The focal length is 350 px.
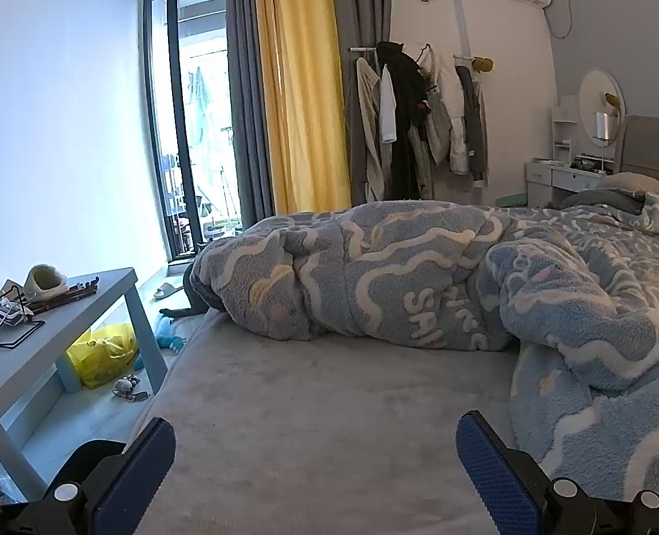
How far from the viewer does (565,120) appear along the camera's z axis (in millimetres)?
1956

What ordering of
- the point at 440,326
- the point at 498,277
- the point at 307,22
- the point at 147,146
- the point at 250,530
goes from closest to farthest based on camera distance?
the point at 250,530, the point at 498,277, the point at 440,326, the point at 307,22, the point at 147,146

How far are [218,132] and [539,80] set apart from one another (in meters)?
2.391

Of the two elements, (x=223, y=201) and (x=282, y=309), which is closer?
(x=282, y=309)

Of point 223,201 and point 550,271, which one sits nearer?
point 550,271

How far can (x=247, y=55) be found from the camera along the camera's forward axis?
179.7 centimetres

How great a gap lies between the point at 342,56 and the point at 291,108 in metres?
0.469

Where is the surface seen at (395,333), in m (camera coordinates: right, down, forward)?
(0.093, 0.092, 0.482)

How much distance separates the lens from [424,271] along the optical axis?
1.621ft

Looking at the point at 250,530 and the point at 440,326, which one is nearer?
the point at 250,530

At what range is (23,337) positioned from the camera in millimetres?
551

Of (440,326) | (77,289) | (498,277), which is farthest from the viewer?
(77,289)

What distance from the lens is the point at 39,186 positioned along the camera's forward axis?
42.25 inches

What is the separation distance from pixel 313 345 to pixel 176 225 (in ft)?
7.528

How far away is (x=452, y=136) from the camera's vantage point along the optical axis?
1.920 meters

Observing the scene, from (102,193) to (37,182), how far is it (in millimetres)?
545

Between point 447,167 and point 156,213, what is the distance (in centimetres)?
202.3

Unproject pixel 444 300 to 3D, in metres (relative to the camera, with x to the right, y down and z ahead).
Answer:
(0.170, 0.046, 0.499)

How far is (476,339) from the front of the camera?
47.2 centimetres

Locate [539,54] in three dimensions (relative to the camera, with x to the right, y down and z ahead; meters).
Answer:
(1.579, -1.674, 1.939)

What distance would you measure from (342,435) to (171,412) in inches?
8.01

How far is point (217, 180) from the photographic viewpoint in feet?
7.948

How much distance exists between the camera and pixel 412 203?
1.969 feet
